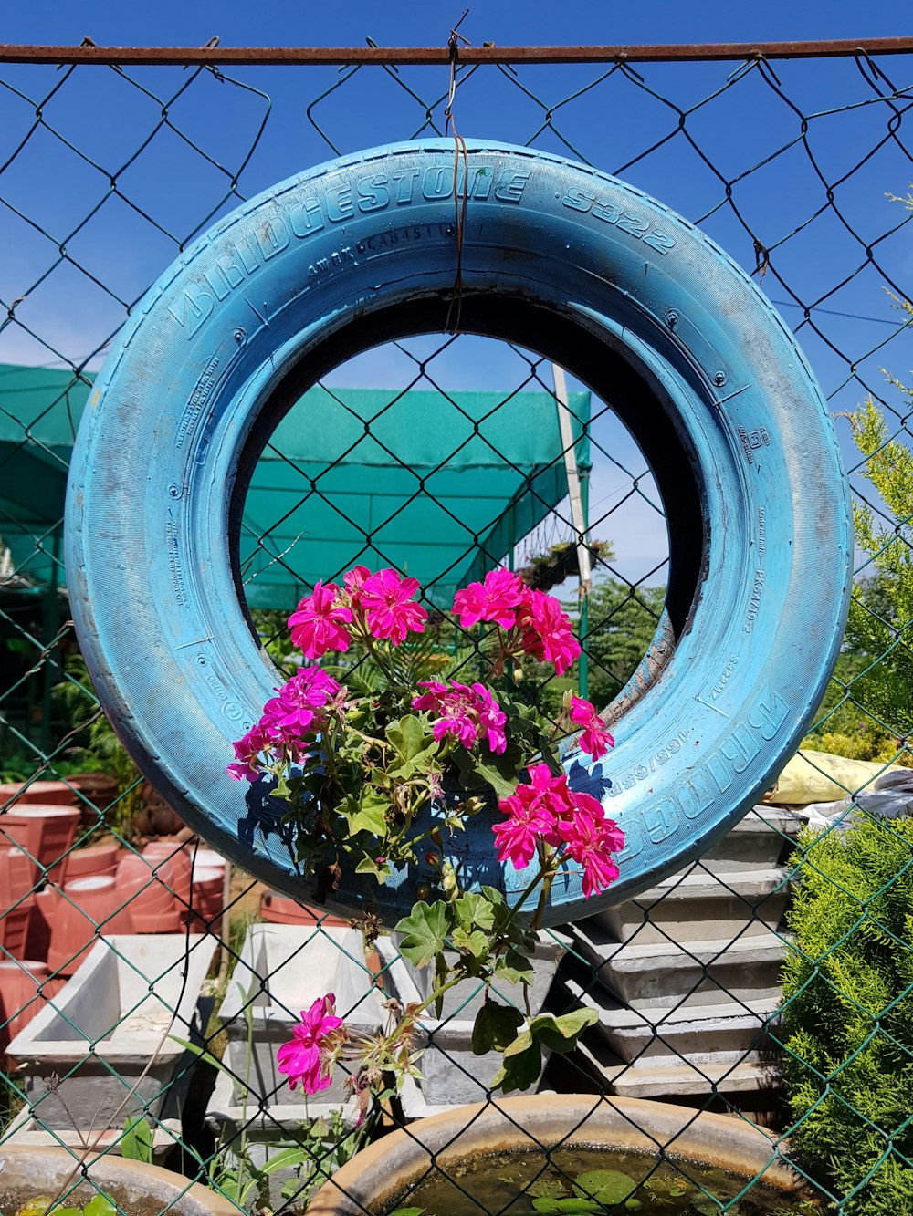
How far is the rectangular concrete planter seen at (x=686, y=968) away from the blue tire planter seen at (x=536, y=298)?
About 0.87 m.
Which is nearer to the camera, would you say: the rectangular concrete planter seen at (x=686, y=968) or the blue tire planter seen at (x=536, y=298)?
The blue tire planter.
Would you mind estimating how wide the blue tire planter seen at (x=536, y=298) is?
About 0.54 m.
distance camera the terracotta pot seen at (x=86, y=920)
About 2.13 m.
